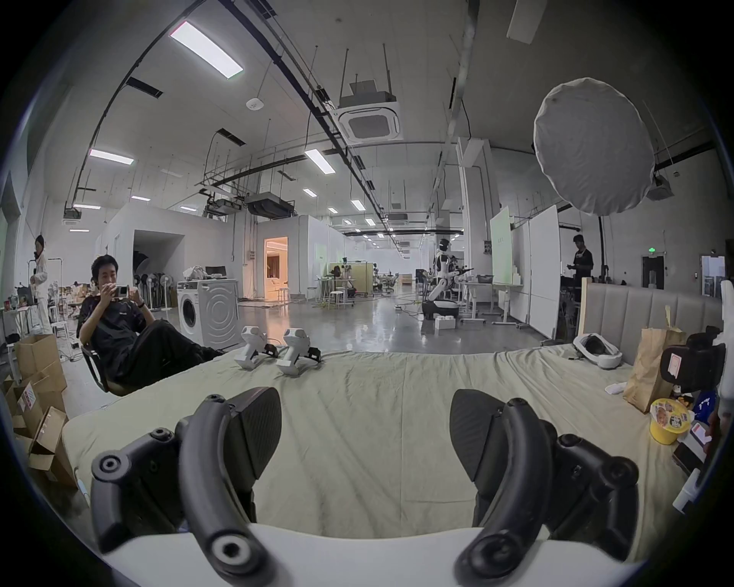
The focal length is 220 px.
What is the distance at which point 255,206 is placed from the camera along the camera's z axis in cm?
603.8

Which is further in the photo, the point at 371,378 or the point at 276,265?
the point at 276,265

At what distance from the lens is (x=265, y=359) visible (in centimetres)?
92.0

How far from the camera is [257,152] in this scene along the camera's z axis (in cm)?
488.8

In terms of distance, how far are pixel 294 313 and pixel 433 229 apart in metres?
5.265

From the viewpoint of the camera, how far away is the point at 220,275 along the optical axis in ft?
7.490

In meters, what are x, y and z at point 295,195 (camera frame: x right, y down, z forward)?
(-2.553, -3.558, 6.966)

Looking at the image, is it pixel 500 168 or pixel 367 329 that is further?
pixel 500 168

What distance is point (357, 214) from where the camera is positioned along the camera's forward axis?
7.787 meters

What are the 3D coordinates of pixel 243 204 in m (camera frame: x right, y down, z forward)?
(-4.029, -2.963, 5.982)

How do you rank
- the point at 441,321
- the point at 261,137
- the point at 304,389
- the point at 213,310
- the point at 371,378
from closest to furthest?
the point at 304,389 < the point at 371,378 < the point at 213,310 < the point at 441,321 < the point at 261,137

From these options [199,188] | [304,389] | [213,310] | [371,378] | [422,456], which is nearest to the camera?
[422,456]

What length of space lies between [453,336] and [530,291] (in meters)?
1.548

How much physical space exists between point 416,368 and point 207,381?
32.46 inches

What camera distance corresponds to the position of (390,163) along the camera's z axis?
6.388m

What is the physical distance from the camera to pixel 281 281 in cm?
737.1

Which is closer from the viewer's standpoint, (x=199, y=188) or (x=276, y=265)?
(x=199, y=188)

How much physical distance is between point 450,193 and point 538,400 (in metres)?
7.421

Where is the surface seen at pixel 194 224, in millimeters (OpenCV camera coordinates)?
(-5433, -2210, 5183)

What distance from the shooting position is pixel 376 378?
76.1 centimetres

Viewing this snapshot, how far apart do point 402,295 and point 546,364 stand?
19.804 ft

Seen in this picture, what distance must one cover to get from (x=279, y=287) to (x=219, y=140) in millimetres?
5269

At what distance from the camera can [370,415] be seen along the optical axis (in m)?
0.529
